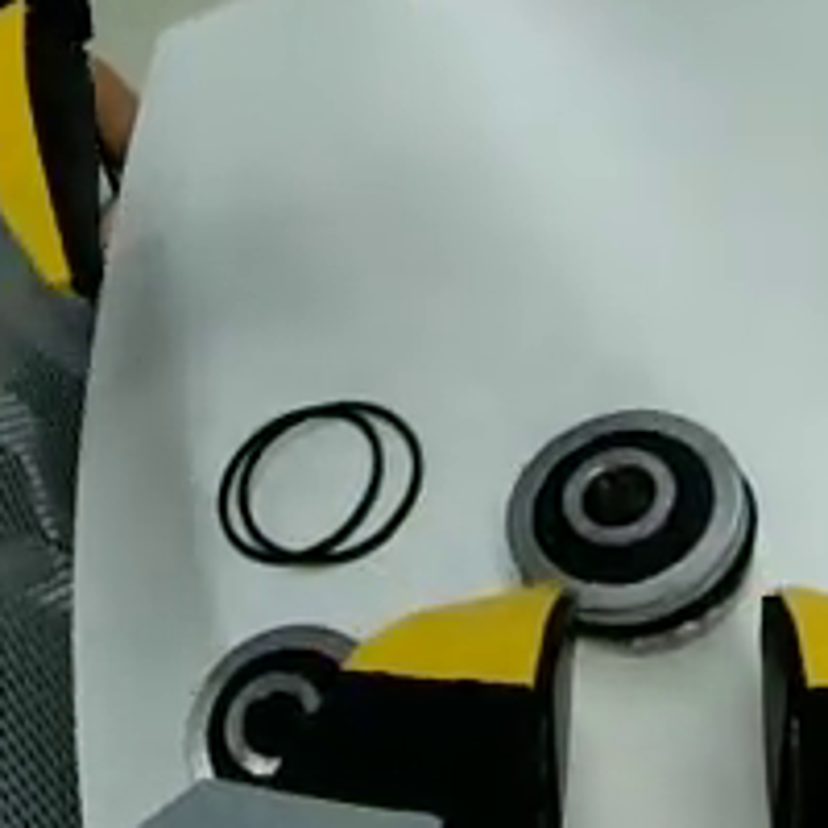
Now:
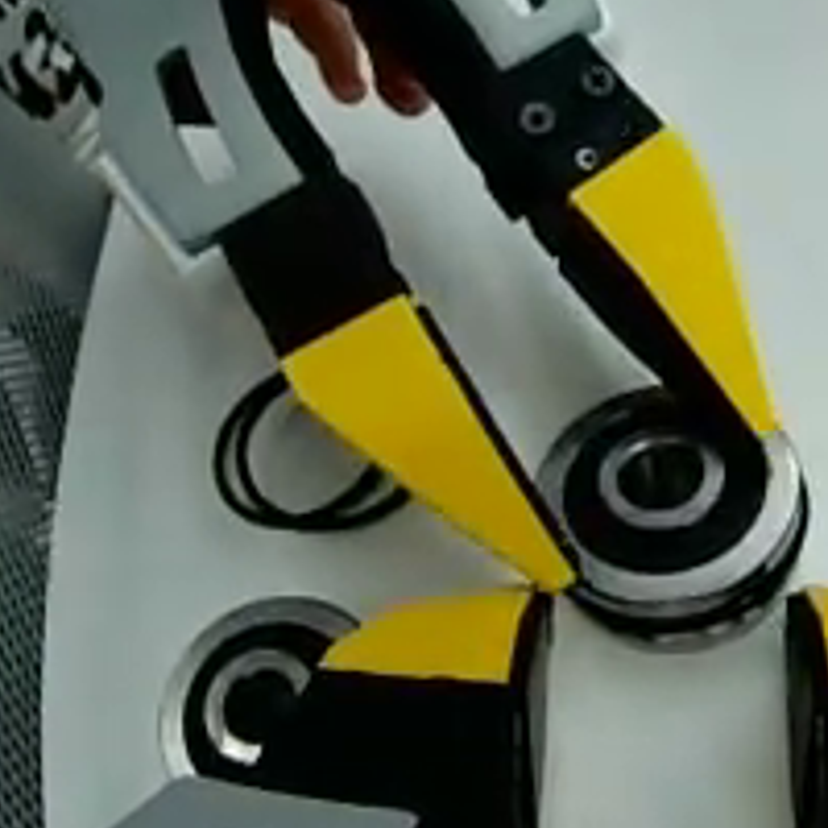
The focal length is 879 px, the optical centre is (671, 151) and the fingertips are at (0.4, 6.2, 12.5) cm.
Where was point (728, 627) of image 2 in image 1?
[692, 630]
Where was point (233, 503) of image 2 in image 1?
[238, 543]
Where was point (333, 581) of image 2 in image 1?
[335, 609]
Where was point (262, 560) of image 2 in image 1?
[269, 594]
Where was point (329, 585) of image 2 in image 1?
[331, 613]
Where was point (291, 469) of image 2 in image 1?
[290, 508]
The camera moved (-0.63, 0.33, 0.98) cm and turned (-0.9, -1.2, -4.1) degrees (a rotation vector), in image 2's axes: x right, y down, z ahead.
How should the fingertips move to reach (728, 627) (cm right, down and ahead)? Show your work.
In image 1: (692, 630)
Lens distortion: too large to triangulate
Depth by eye ≈ 11.7 cm
Right of the camera ≈ 0.9 cm
Down from the camera ≈ 7.1 cm
From the fingertips = (right, down, depth) - fingertips = (0.9, 7.1, 11.7) - (0.4, 6.2, 12.5) = (0.5, 0.9, -0.8) cm
Is that point where the fingertips would close? yes
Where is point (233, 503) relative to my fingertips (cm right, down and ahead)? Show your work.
In image 1: (238, 543)
Lens distortion: too large to triangulate
Depth by eye ≈ 14.8 cm
Right of the camera ≈ -8.6 cm
Down from the camera ≈ 6.9 cm
From the fingertips = (right, down, depth) - fingertips = (-8.6, 6.9, 14.8) - (0.4, 6.2, 12.5) = (-9.0, 0.7, 2.3) cm
Is that point where the fingertips would close? no
